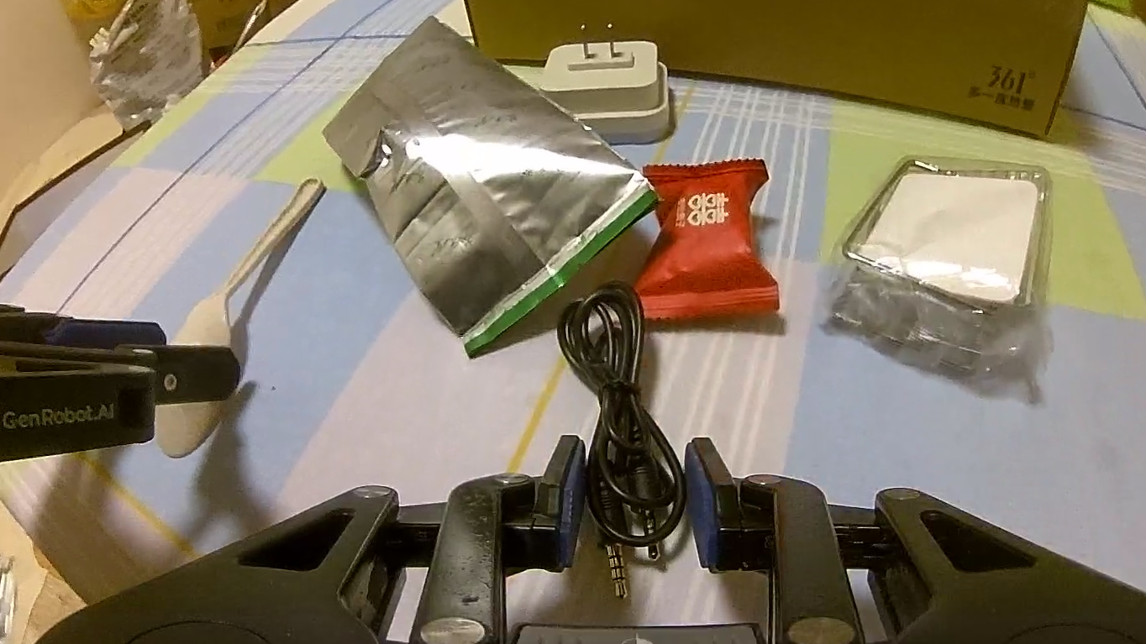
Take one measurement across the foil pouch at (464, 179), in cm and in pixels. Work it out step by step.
Actual size ≈ 7.9 cm
Edge pixels: (391, 243), (552, 103)
Size in the image = √((552 - 391)² + (243 - 103)²) = 213 px
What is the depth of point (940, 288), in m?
0.17
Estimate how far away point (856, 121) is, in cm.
29.4
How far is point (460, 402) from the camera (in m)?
0.19
